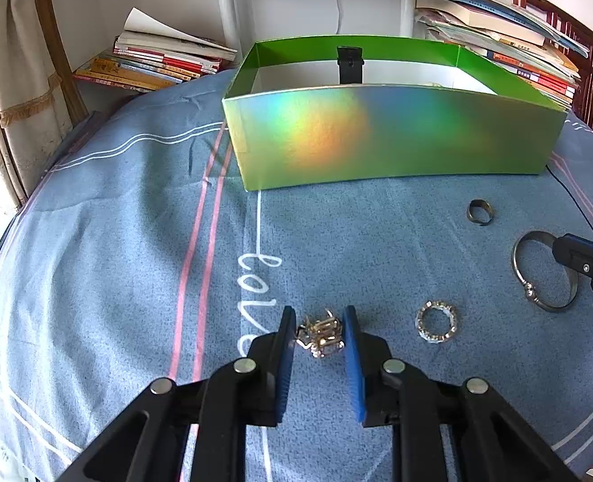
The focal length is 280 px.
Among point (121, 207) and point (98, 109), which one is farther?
point (98, 109)

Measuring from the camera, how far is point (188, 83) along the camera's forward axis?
38.5 cm

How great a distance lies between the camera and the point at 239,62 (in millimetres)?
457

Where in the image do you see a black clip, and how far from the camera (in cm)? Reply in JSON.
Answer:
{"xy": [350, 64], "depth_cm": 18.3}

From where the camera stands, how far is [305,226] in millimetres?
172

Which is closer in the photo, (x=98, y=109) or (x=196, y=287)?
(x=196, y=287)

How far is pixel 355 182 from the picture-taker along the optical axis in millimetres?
193

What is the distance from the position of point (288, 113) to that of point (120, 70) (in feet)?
1.535

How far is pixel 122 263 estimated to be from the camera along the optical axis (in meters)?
0.171

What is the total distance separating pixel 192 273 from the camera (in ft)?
0.520

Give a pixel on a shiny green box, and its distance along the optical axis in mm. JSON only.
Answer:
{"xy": [389, 135], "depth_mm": 162}

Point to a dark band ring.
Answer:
(479, 211)

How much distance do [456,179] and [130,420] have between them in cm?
23.8

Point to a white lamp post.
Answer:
[228, 5]

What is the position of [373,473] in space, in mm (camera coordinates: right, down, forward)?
(30, 99, 83)

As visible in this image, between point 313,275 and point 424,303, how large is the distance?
62 millimetres

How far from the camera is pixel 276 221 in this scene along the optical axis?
177 millimetres

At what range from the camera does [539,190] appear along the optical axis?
0.567 ft

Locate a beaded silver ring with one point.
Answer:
[435, 326]

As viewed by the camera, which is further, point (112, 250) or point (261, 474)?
point (112, 250)

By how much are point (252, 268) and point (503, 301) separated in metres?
0.149

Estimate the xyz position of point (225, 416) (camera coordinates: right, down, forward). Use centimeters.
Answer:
(-1.9, 4.4, 5.7)
